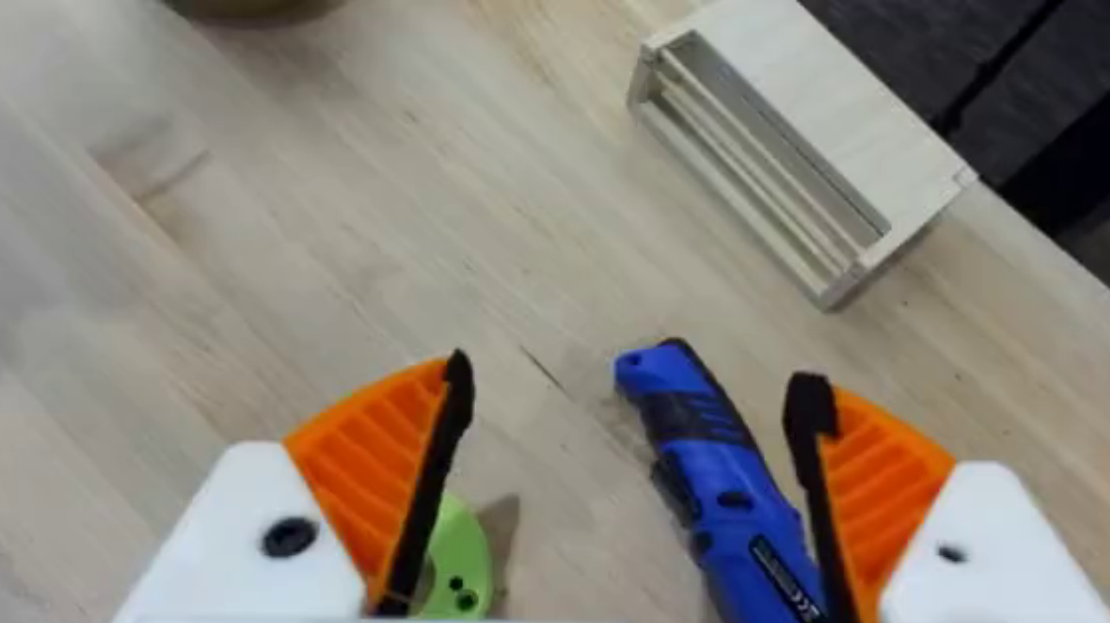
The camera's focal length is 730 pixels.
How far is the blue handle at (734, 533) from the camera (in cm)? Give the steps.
Physical size ≈ 5.1 cm
Edges: (695, 553), (792, 506)
Size in the image = √((792 - 695)² + (553 - 506)²) = 108 px
Distance from the camera = focal length · physical size / size in the image = 730 · 5.1 / 108 = 34.5 cm
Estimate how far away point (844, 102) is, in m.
0.427
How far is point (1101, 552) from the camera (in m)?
0.407
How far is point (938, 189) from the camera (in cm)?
41.5
